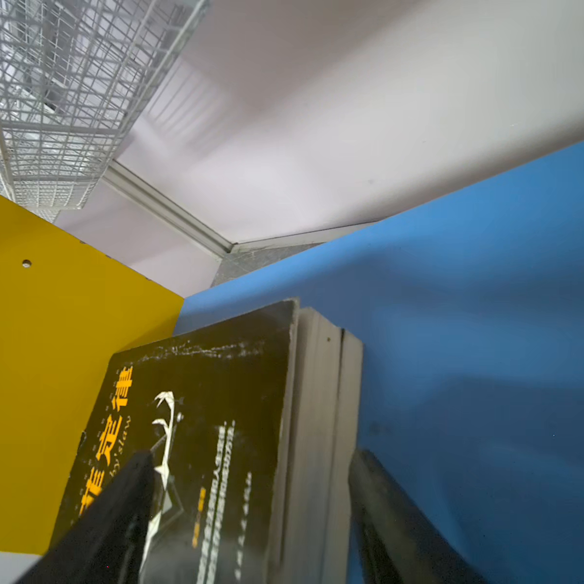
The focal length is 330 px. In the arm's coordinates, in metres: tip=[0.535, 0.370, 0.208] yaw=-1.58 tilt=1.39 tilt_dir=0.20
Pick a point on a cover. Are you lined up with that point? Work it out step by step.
Cover: pixel (191, 400)
Going straight down, the gripper lands at: (275, 477)
Gap right in the image ≈ -0.049 m
Gap up in the image ≈ 0.044 m
Image right, in the arm's axes = (cos(yaw), sin(yaw)) = (cos(-1.58), sin(-1.58)) = (-0.009, -1.000)
Image up, in the arm's axes = (-sin(yaw), cos(yaw)) = (1.000, -0.009)
Move = gap right * image right + gap up * image up = -0.049 * (-0.009, -1.000) + 0.044 * (1.000, -0.009) = (0.044, 0.049) m
Target = tip + move = (0.535, 0.370) + (0.044, 0.049) = (0.579, 0.419) m
Distance to move = sqrt(0.044^2 + 0.049^2) = 0.066 m
Lined up (within 0.02 m)? 0.066 >= 0.02, so no
